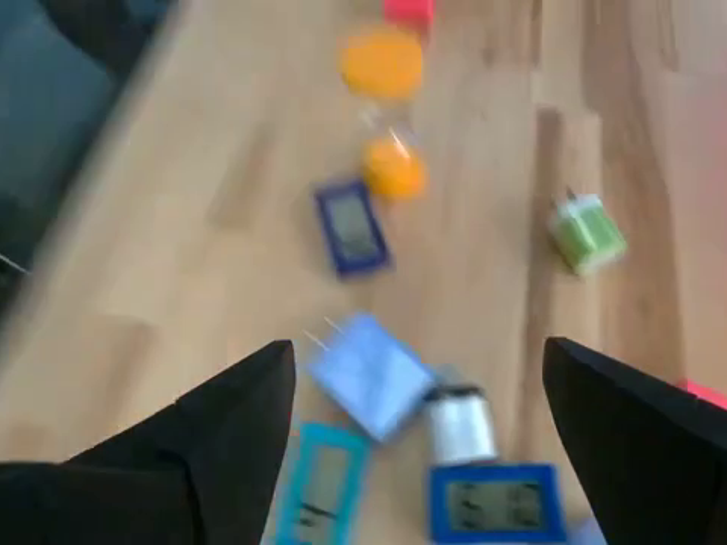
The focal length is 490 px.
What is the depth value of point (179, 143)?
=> 37.1 centimetres
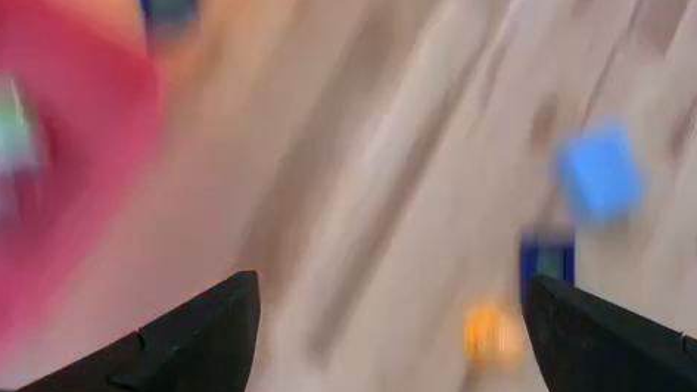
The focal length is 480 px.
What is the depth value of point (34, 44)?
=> 28.7 centimetres
